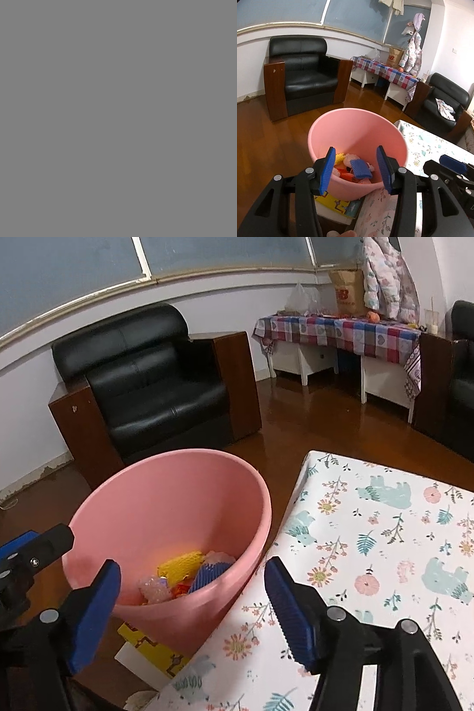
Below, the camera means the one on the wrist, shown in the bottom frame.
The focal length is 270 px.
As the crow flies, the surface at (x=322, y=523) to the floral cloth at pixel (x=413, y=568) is 10.6 cm.
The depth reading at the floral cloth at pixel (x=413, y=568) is 19.8 cm.
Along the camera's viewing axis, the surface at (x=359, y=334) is 127.4 cm out.
